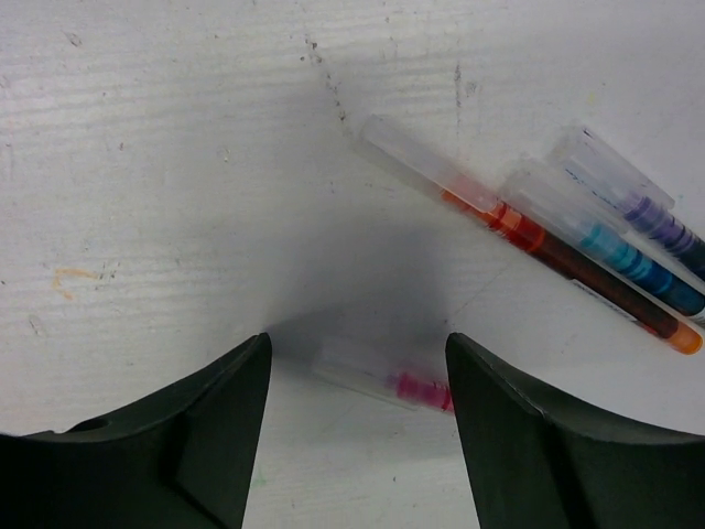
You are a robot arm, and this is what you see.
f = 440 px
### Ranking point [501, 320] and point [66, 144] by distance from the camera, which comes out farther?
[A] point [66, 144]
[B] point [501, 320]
[B] point [501, 320]

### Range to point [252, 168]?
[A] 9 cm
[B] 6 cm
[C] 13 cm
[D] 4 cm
[C] 13 cm

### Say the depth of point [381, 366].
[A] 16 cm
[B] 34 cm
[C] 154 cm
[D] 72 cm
[A] 16 cm

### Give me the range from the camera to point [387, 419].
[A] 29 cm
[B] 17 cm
[B] 17 cm

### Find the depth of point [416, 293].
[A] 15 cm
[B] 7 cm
[A] 15 cm

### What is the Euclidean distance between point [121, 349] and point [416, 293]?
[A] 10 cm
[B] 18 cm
[A] 10 cm

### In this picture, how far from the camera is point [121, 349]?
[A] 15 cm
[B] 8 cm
[A] 15 cm

